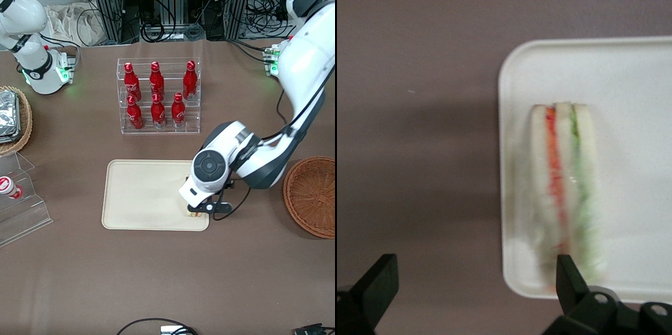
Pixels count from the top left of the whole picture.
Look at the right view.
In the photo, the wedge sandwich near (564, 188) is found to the right of the gripper.
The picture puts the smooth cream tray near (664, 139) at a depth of 9.8 inches.
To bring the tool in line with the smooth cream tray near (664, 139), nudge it right.
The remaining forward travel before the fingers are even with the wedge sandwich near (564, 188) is 1.8 inches.
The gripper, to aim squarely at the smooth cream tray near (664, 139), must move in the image up.
